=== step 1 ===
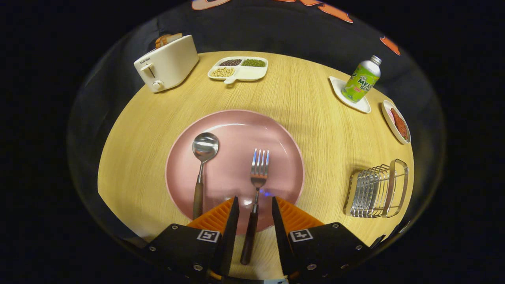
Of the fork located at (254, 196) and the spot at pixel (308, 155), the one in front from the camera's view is the fork located at (254, 196).
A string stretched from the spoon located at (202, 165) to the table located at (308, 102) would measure 0.26 meters.
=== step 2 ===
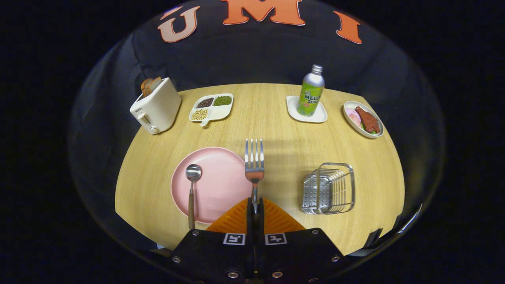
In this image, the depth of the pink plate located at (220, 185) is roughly 0.29 meters.
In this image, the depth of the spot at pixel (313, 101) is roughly 0.32 meters.
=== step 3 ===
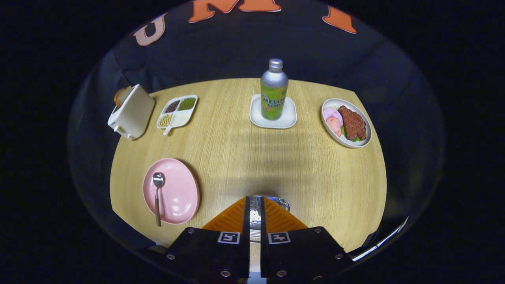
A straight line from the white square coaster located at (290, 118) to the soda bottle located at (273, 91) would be 0.13 meters long.
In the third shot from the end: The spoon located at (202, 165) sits 0.19 meters from the camera.
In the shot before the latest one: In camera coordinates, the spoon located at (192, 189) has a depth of 0.26 meters.
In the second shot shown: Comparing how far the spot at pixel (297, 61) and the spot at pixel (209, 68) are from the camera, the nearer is the spot at pixel (297, 61).
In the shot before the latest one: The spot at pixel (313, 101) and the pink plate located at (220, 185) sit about 0.36 meters from each other.
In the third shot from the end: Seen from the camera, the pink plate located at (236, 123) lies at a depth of 0.22 meters.
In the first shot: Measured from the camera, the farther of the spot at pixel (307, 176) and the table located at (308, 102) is the table located at (308, 102).
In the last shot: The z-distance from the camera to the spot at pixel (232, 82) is 0.46 meters.
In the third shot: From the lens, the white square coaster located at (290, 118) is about 0.35 meters away.
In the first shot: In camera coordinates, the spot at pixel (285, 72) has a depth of 0.31 meters.
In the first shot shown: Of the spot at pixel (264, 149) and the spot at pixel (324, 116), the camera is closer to the spot at pixel (264, 149).
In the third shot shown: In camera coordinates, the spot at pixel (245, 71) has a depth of 0.49 meters.
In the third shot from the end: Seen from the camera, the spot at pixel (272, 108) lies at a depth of 0.25 meters.
